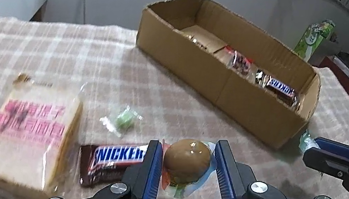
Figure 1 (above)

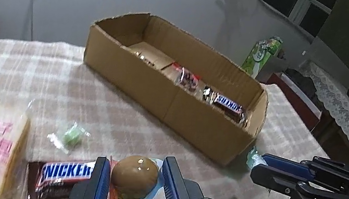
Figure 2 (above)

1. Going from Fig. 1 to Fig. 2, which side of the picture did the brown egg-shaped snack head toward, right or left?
Left.
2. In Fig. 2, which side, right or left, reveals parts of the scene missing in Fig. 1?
Right.
